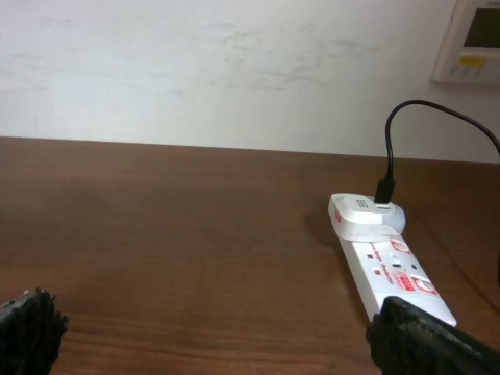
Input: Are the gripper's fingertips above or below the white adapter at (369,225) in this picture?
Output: Below.
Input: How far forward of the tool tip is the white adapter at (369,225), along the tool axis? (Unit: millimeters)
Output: About 226 millimeters.
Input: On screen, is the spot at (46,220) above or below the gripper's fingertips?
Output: Above.
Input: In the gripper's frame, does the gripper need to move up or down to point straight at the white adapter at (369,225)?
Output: Down.
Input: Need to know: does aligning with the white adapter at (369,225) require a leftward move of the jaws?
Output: No.
